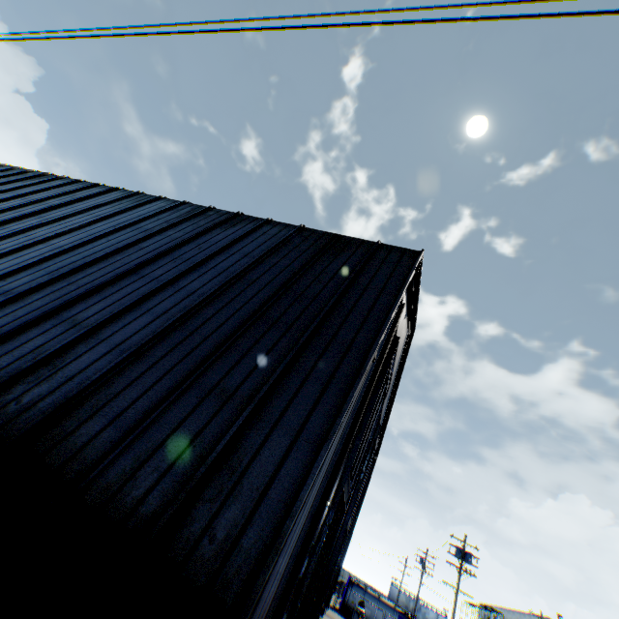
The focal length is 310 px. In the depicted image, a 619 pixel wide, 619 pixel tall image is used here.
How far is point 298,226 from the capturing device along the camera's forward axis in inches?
441

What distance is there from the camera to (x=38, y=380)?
19.1 ft

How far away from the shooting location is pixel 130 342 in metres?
6.62

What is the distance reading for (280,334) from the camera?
6848 mm

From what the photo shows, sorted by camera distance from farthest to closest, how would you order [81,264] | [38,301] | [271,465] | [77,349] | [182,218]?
[182,218]
[81,264]
[38,301]
[77,349]
[271,465]

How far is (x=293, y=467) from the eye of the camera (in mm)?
4555

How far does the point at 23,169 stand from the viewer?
18.0 m

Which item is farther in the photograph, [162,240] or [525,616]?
[525,616]

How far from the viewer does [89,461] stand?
15.1 feet

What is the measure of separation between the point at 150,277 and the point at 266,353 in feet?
15.3

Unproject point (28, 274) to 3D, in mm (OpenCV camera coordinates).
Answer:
(-8021, -1008, 8836)

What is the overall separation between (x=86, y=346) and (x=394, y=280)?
7.53m

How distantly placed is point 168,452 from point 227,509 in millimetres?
1318

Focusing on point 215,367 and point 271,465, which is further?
point 215,367

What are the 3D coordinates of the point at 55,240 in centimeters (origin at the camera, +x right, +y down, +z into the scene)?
(-868, -236, 1058)

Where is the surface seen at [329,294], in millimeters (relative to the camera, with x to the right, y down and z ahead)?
(516, -390, 8055)

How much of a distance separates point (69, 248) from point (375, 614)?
39657mm

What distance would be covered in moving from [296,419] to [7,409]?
498cm

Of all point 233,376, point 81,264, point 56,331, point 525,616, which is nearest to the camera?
point 233,376

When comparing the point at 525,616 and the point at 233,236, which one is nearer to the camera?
the point at 233,236

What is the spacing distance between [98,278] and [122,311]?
2.14m

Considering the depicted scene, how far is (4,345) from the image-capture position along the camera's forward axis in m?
6.55

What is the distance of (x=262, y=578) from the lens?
11.4 feet
